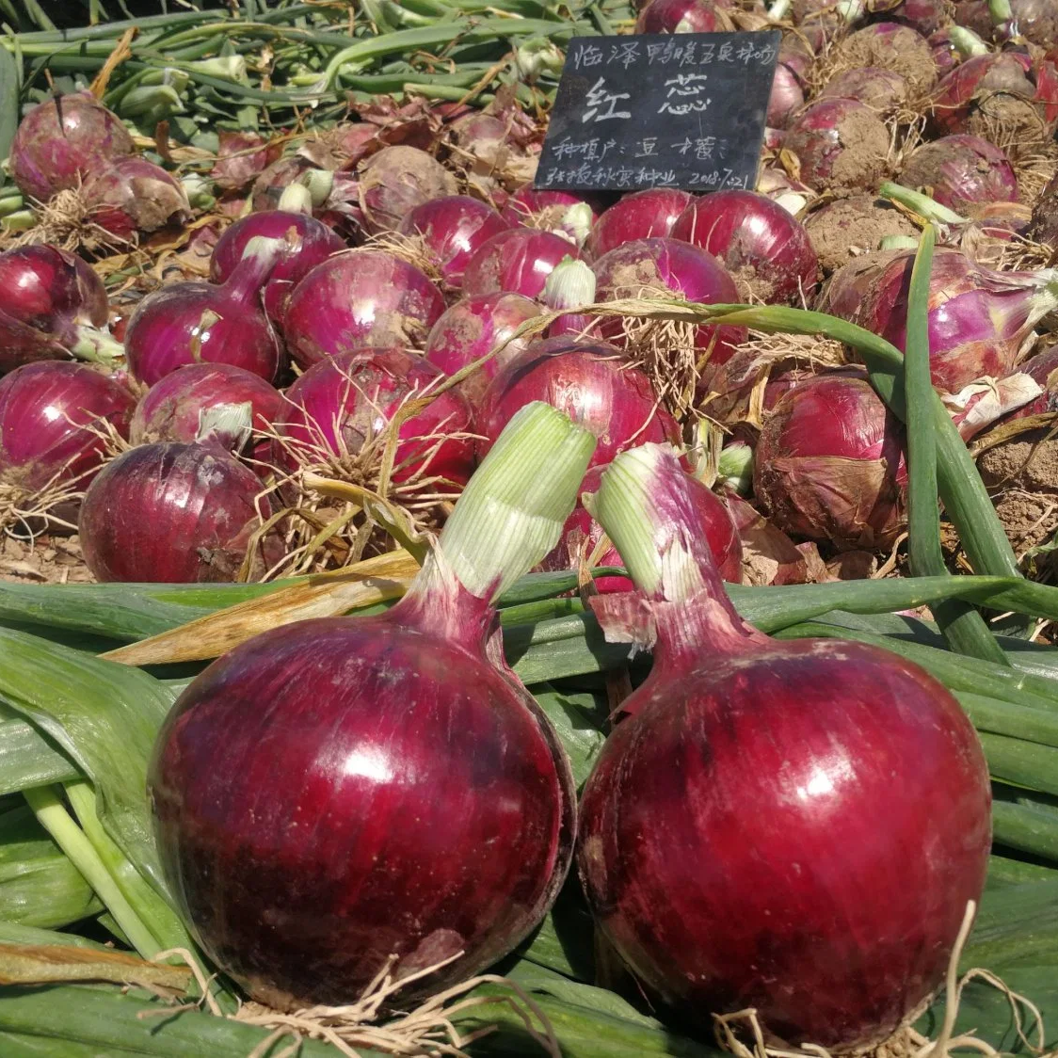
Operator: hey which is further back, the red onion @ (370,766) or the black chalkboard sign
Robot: The black chalkboard sign
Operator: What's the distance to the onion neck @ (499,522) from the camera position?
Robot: 34.0 centimeters
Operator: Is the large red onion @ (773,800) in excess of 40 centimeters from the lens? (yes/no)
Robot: No
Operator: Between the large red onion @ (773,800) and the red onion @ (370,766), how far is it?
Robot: 8.9 centimeters
